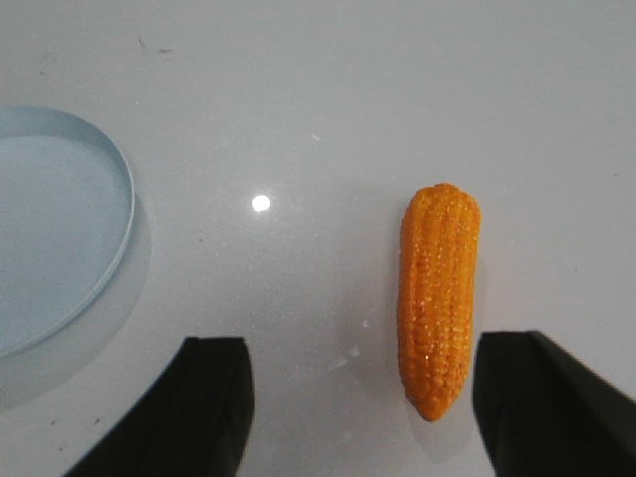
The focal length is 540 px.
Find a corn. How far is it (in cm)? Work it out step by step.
Position in the image: (444, 217)
Endpoints: (427, 419), (444, 184)
Apparent span = √((444 − 427)² + (419 − 184)²) = 236 px
Actual span ≈ 13.3 cm
Distance from the camera = focal length × actual span / apparent span = 540 × 13.3 / 236 = 30.4 cm
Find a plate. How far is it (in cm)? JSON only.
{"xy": [68, 190], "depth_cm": 36.4}
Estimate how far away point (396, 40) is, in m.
0.440
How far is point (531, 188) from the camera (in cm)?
37.2
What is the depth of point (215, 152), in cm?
38.3
